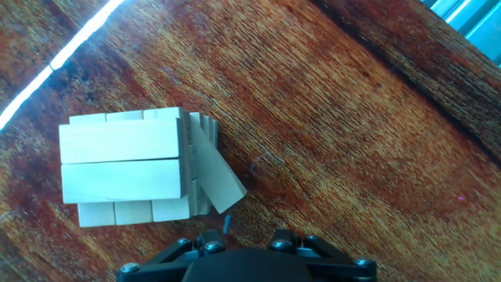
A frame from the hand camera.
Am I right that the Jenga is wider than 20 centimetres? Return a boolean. false
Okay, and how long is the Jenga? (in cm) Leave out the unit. 10.8
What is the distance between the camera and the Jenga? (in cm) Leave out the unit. 22.7
